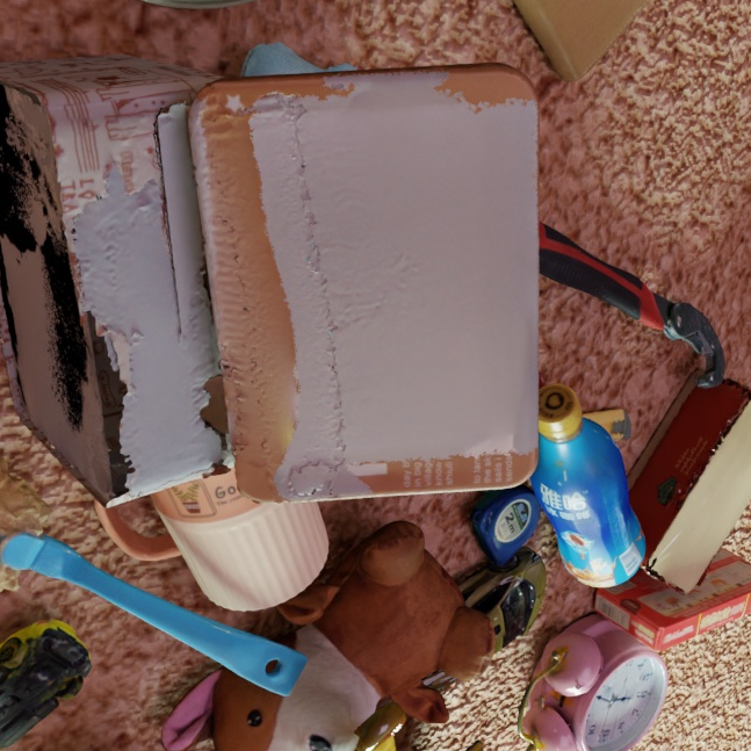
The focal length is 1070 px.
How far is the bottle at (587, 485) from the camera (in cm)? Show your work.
Edge pixels: (567, 386), (593, 588)
Physical span ≈ 14.1 cm
Span in the image = √((593 − 567)² + (588 − 386)²) = 204 px
Distance = focal length × physical span / span in the image = 1070 × 14.1 / 204 = 74.0 cm
